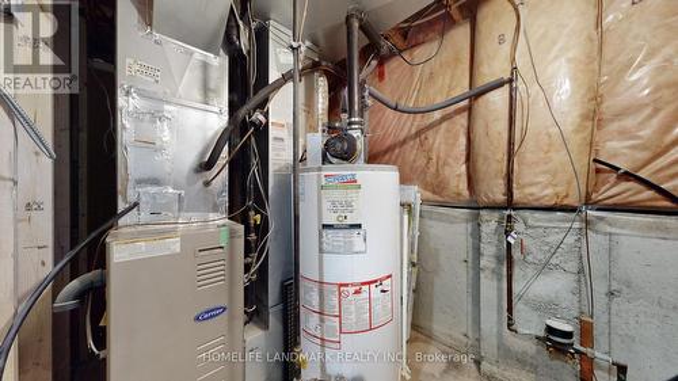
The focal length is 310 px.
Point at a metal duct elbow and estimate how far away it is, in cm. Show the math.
Position in the image: (79, 290)
Endpoints: (53, 309), (103, 271)
Size in the image = √((103 - 53)² + (309 - 271)²) = 63 px
Physical size ≈ 26.6 cm
Distance from the camera = focal length · physical size / size in the image = 310 · 26.6 / 63 = 130.9 cm
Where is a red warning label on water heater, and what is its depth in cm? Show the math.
Position in the image: (345, 308)
Endpoints: (301, 317), (392, 298)
Size in the image = √((392 - 301)² + (317 - 298)²) = 93 px
Physical size ≈ 47.8 cm
Distance from the camera = focal length · physical size / size in the image = 310 · 47.8 / 93 = 159.3 cm
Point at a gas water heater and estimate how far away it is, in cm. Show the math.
Position in the image: (349, 273)
Endpoints: (349, 167), (351, 378)
Size in the image = √((351 - 349)² + (378 - 167)²) = 211 px
Physical size ≈ 109.4 cm
Distance from the camera = focal length · physical size / size in the image = 310 · 109.4 / 211 = 160.7 cm
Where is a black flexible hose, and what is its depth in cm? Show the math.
Position in the image: (251, 107)
Endpoints: (198, 166), (326, 63)
Size in the image = √((326 - 198)² + (166 - 63)²) = 164 px
Physical size ≈ 96.3 cm
Distance from the camera = focal length · physical size / size in the image = 310 · 96.3 / 164 = 182.0 cm
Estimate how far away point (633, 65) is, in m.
1.611
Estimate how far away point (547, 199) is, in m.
1.797
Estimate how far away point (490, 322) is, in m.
2.053
